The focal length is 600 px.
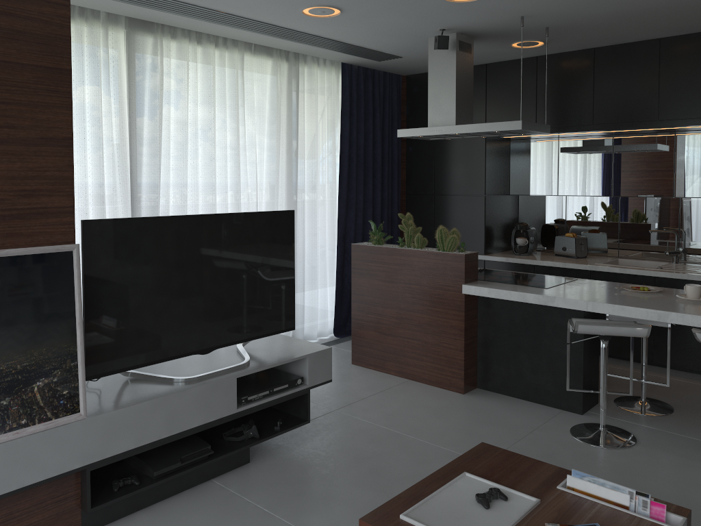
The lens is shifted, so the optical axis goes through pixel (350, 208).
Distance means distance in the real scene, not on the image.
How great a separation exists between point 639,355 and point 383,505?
3489mm

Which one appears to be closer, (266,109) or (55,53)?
(55,53)

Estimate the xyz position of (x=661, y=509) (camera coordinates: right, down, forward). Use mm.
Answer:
(1039, 1004, 2018)

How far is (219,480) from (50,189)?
5.28 feet

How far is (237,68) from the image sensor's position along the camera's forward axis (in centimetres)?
475

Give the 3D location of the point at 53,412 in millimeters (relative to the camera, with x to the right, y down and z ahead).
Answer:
(-1152, 788, 2342)

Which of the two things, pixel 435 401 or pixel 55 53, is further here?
pixel 435 401

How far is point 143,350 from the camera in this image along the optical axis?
111 inches

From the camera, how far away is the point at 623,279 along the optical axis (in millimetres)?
4863

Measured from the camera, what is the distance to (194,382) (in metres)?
2.86

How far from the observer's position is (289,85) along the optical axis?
524 cm

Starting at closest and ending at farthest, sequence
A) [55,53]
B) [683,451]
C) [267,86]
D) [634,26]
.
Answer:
[55,53]
[683,451]
[634,26]
[267,86]

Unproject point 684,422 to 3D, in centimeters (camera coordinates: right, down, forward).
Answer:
(202, 129, 364)

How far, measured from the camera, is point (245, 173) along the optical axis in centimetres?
487

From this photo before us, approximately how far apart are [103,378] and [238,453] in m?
0.77

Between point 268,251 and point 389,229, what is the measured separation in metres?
2.96

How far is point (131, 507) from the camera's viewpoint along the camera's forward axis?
2641mm

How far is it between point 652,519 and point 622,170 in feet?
12.6

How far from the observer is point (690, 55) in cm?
449

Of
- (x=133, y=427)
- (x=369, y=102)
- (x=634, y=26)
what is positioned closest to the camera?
(x=133, y=427)

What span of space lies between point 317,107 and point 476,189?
5.53 ft

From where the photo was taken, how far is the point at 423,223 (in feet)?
20.2

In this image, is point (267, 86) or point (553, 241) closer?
point (267, 86)
